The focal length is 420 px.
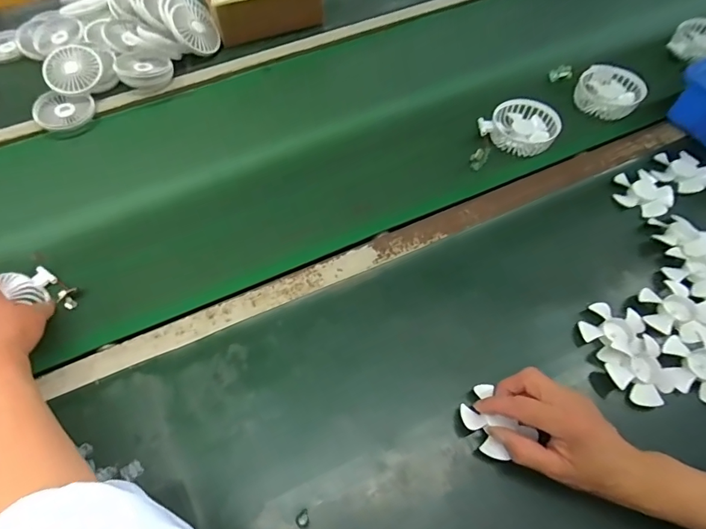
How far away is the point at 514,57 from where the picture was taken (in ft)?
2.684

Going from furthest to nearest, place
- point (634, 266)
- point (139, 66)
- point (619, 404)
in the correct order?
point (139, 66) → point (634, 266) → point (619, 404)

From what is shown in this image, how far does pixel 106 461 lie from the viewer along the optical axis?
36.6 cm

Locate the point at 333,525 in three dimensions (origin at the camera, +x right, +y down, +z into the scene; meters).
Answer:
(-0.018, 0.232, 0.359)

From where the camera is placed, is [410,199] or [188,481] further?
[410,199]

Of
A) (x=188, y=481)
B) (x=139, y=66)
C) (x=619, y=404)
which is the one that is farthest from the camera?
(x=139, y=66)

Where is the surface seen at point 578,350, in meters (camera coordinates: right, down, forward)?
(0.242, 0.096, 0.484)

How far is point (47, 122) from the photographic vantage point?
24.55 inches

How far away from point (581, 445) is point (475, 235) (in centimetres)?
24.0

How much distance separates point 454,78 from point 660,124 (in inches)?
12.78

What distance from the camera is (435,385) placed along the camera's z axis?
1.500 ft

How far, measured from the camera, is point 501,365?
0.482 m

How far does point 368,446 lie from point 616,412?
0.256 meters

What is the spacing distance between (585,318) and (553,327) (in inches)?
1.30

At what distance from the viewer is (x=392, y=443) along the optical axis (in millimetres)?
408

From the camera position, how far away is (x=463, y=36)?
0.859 m

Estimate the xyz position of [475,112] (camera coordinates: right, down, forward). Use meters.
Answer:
(0.208, -0.264, 0.781)

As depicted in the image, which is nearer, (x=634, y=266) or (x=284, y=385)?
(x=284, y=385)

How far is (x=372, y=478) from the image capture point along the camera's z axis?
38.5cm

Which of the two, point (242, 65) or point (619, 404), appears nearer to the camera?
point (619, 404)

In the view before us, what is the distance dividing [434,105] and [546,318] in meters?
0.447

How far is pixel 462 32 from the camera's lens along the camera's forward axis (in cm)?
85.6

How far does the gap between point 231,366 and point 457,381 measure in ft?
0.803
